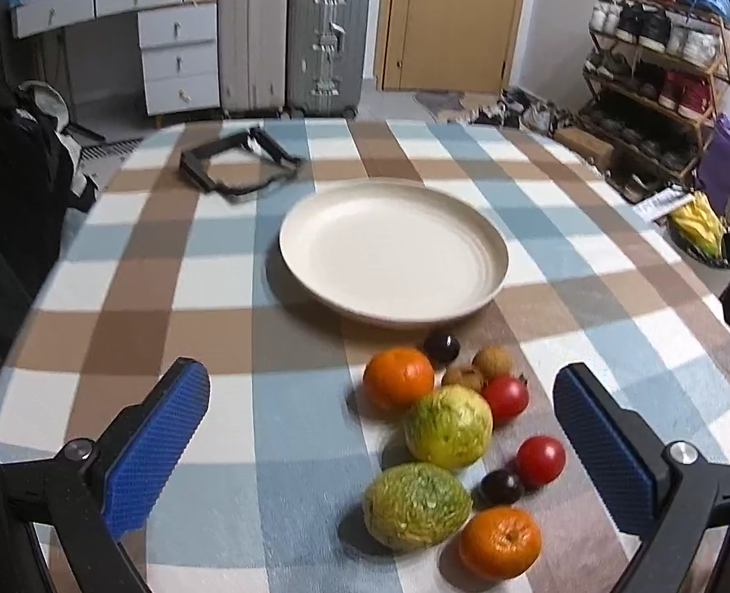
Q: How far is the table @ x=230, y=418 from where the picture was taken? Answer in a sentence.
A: The range from the camera to the table @ x=230, y=418 is 24.1 cm.
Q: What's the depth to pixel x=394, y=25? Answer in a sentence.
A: Relative to the camera, pixel x=394, y=25 sits at a depth of 196.6 cm.
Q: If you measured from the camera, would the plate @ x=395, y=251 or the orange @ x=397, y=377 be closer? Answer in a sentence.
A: Between the plate @ x=395, y=251 and the orange @ x=397, y=377, the one closer to the camera is the orange.
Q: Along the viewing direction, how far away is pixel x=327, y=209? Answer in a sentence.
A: Seen from the camera, pixel x=327, y=209 lies at a depth of 39.2 cm.
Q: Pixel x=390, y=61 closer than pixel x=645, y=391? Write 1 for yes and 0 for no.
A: 0
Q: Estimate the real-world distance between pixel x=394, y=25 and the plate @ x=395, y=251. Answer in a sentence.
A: Measured in 3D, the distance from pixel x=394, y=25 to the plate @ x=395, y=251 is 217.8 cm.
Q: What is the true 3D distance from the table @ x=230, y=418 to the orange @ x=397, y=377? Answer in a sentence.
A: Measured point to point, the table @ x=230, y=418 and the orange @ x=397, y=377 are 10.6 cm apart.
